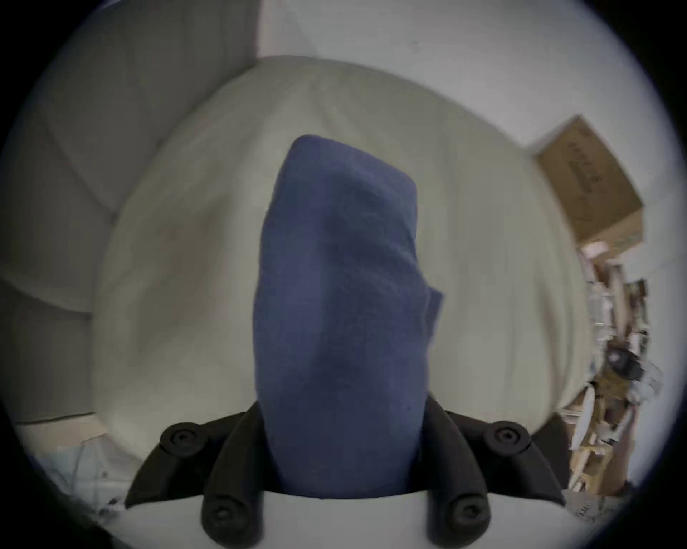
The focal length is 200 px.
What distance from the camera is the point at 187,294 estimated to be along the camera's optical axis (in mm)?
177

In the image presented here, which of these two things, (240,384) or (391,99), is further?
(391,99)

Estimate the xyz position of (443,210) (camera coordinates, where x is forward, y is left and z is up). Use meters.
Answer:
(0.310, -0.170, 0.111)

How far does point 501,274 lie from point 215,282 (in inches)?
17.51

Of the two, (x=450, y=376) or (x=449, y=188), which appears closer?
(x=450, y=376)

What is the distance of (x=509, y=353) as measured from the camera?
25.7 cm

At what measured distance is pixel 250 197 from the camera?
8.94 inches

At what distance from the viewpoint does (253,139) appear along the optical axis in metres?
0.26

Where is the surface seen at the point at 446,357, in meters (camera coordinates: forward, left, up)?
(0.225, -0.131, -0.104)

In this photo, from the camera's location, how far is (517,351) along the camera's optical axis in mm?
263

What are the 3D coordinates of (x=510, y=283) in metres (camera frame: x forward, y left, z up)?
(0.310, -0.325, -0.016)

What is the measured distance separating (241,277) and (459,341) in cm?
27.9

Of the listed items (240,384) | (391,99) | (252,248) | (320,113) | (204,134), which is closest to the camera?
(240,384)

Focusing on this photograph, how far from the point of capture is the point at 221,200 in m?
0.22

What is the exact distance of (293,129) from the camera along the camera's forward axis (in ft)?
0.95

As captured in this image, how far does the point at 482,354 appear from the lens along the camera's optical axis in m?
0.24

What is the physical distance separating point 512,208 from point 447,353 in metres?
0.49

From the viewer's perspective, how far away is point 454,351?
23.1 cm

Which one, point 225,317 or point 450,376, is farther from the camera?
point 450,376

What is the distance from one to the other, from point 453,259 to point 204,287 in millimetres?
330

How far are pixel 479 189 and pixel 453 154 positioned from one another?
11.7cm

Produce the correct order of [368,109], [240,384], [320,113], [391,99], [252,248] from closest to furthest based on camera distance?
1. [240,384]
2. [252,248]
3. [320,113]
4. [368,109]
5. [391,99]

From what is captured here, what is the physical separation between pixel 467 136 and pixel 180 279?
85.6cm
